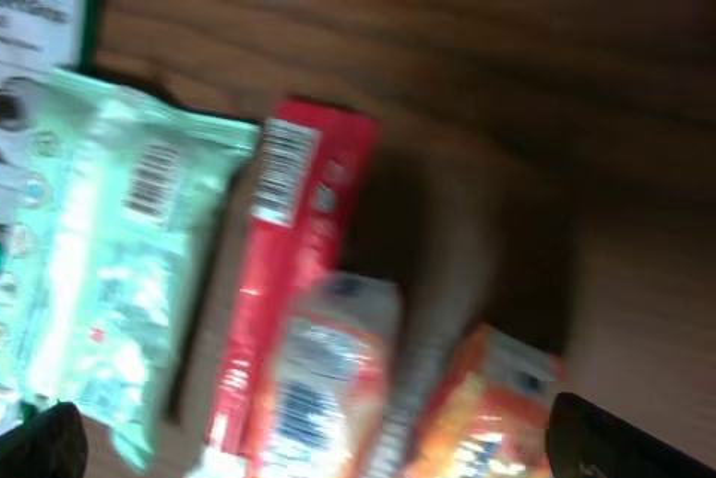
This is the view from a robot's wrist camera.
1. Is the wipes pack at (x=118, y=255) sitting left or right of the fingertips?
left
2. Tool tip moves 0.098 metres along its heading. Still short of the red packet at (x=280, y=268) afterwards? Reply YES or NO.
NO
3. Which way is the red packet at (x=280, y=268) from the fingertips, left or right, and how far? (in meters) Round it. Just the number. Use signs: + is left.
0.01
4. The orange packs at (x=319, y=402) — how far ahead of the fingertips along the approach axis? (in meters) Round it. Just the number.
0.02
